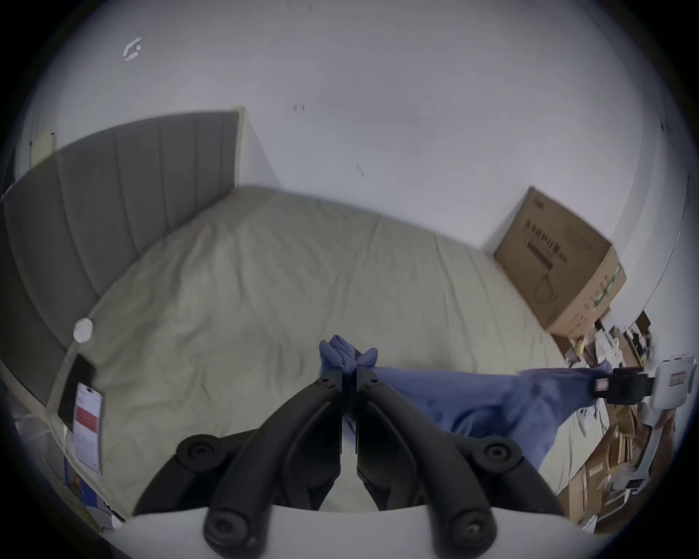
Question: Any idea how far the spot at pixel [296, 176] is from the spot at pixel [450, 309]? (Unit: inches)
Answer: ~33.6 inches.

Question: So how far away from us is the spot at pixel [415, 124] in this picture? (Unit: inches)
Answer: ~27.6 inches.

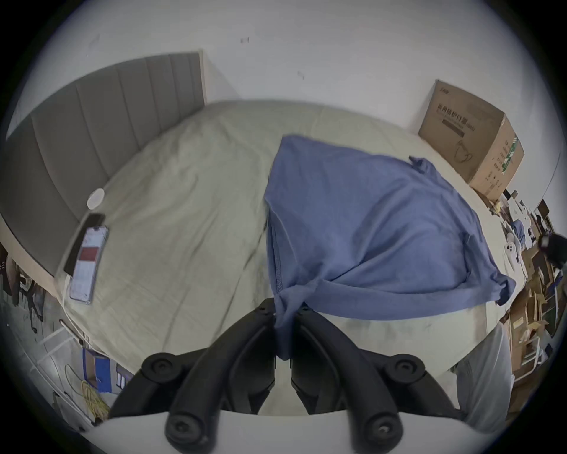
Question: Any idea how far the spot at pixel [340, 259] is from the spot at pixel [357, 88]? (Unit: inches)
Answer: ~43.2 inches.

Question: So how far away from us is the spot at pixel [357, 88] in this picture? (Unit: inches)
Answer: ~28.4 inches.

